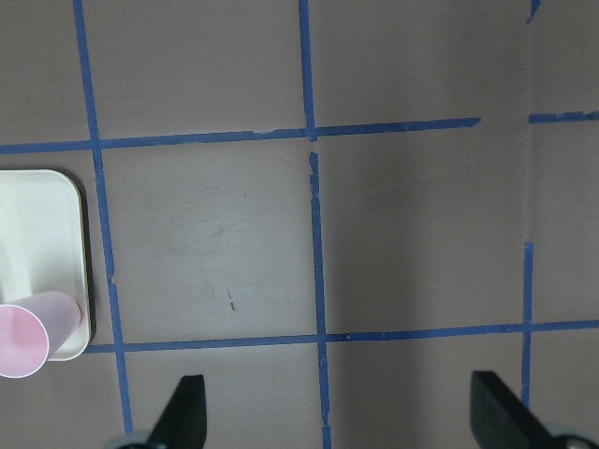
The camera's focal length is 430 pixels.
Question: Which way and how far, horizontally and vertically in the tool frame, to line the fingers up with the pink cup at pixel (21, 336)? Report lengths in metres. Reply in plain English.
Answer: To line the gripper up with the pink cup at pixel (21, 336) in its own frame, it should move 0.316 m to the left and 0.095 m down.

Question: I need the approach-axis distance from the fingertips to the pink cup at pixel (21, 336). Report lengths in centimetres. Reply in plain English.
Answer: For the fingertips to be even with the pink cup at pixel (21, 336), the arm must advance 29.3 cm.

